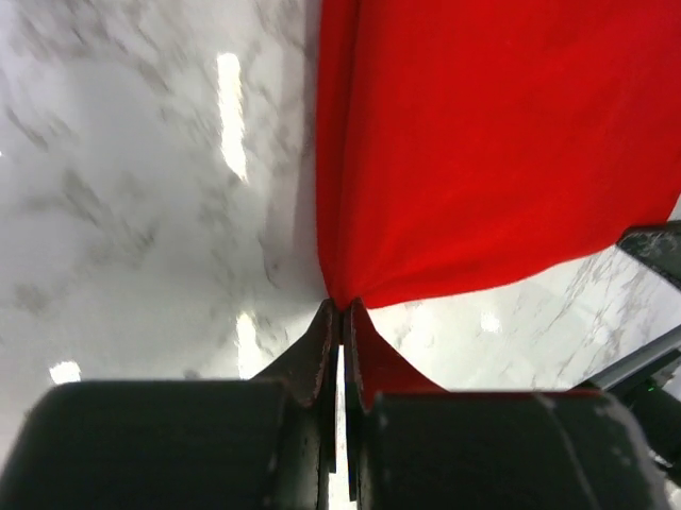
How far off is the surface at (467,374) from whoever took this picture? [cm]
24.5 cm.
How far off is the surface at (342,209) from whoever took this picture? [cm]
13.1 cm.
How far off is the surface at (128,216) from whoever took this picture? [cm]
10.4 cm.
How far off is the surface at (189,92) from whoever took this picture? [cm]
9.7 cm.
How far off is the surface at (365,107) from whoever took this picture? [cm]
11.7 cm.
How far off is the surface at (362,112) from whoever took this picture? [cm]
11.8 cm.
